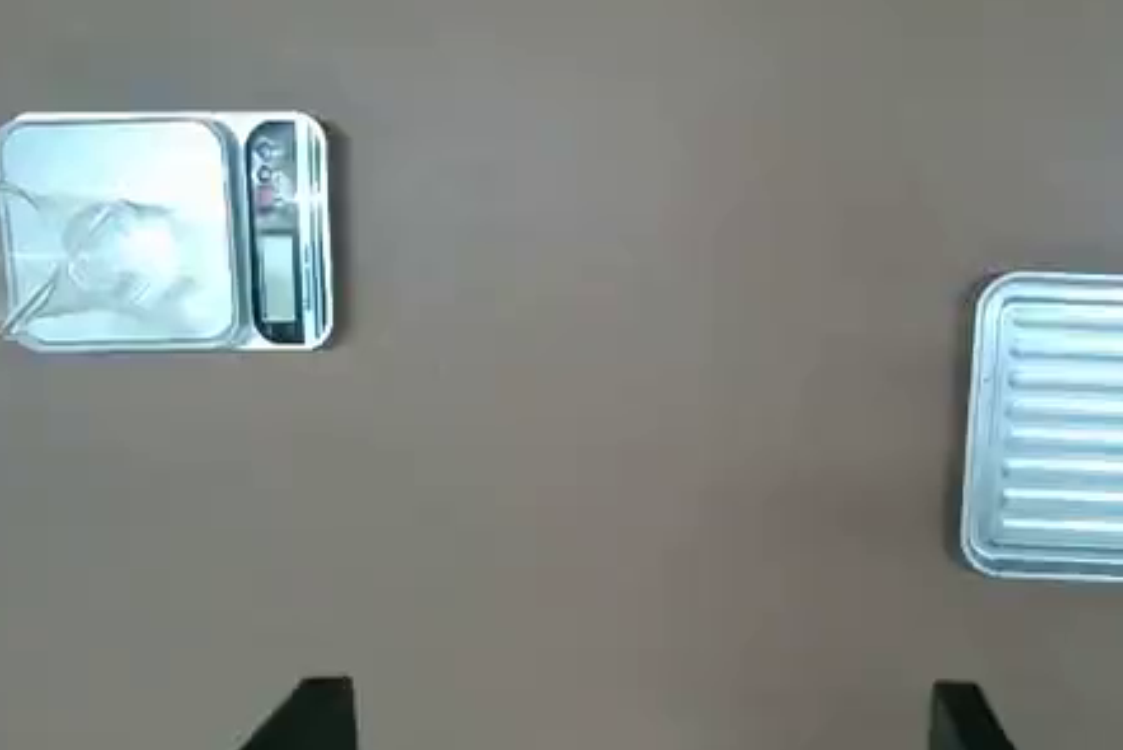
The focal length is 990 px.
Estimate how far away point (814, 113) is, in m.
0.619
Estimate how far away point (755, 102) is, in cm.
61.8
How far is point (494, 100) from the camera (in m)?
0.621
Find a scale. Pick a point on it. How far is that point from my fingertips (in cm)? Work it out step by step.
Where the fingertips would meet: at (650, 697), depth ≈ 15.6 cm
Scale: at (222, 191), depth ≈ 61.2 cm
Forward = object depth - fingertip depth = 61.2 - 15.6 = 45.6 cm
Right of the fingertips ≈ -29.2 cm
Down from the fingertips ≈ -16.7 cm
Total distance = √(forward² + right² + down²) = √(45.6² + (-29.2)² + (-16.7)²) = 56.7 cm
